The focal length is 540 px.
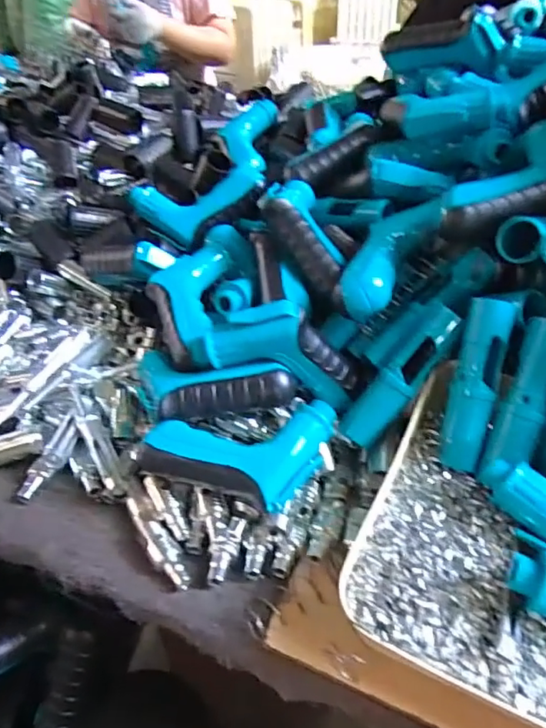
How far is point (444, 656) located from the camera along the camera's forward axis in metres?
0.292

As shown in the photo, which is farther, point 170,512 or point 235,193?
point 235,193

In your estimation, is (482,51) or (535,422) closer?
(535,422)

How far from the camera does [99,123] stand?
0.767 metres

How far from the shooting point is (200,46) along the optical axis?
1509 mm

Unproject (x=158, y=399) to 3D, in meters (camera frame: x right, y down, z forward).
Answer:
(-0.088, 0.027, 0.411)

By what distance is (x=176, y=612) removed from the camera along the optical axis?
0.369m

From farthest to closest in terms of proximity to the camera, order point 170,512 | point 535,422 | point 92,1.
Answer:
point 92,1 → point 170,512 → point 535,422

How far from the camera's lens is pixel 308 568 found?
1.229ft

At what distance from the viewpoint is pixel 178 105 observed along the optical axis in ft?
2.509

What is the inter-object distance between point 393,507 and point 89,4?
1981 mm

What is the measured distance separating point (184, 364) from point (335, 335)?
130 mm

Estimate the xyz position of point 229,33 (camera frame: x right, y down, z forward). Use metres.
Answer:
(-0.126, -0.956, 1.557)

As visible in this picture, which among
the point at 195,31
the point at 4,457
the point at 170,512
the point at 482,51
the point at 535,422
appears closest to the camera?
the point at 535,422

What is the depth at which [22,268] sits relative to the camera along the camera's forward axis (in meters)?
0.577

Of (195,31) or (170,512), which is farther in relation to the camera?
(195,31)

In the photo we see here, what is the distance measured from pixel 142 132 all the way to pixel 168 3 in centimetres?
103.9

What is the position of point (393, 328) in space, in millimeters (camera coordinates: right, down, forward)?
(96, -28, 428)

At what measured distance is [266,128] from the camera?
672mm

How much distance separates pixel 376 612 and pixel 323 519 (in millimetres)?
89

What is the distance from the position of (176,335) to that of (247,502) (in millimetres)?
148

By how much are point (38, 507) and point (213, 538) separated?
16.0 centimetres

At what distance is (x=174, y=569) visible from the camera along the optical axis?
37.3cm
